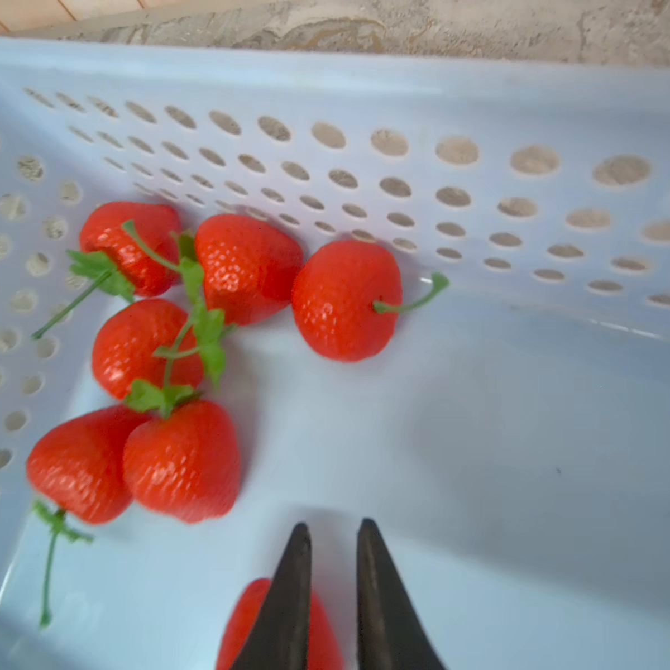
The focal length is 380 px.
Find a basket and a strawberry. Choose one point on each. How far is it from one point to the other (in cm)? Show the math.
Basket: pixel (607, 440), depth ≈ 11.8 cm
Strawberry: pixel (249, 257), depth ≈ 13.1 cm
Gap across the image ≈ 12.8 cm
Depth gap = 13.1 - 11.8 = 1.3 cm
Total distance = √(gap across the image² + depth gap²) = √(12.8² + 1.3²) = 12.9 cm
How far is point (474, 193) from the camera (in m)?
0.09
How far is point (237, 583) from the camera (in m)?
0.14
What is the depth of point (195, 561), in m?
0.14
